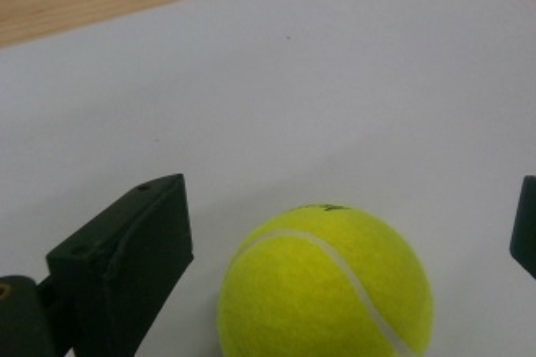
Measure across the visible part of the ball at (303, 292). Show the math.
Real span ≈ 6.2 cm
Edges: (221, 292), (431, 292)
Span in the image = 431 - 221 = 210 px
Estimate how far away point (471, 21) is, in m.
0.261
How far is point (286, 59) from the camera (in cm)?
20.7
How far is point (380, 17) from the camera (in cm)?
24.1
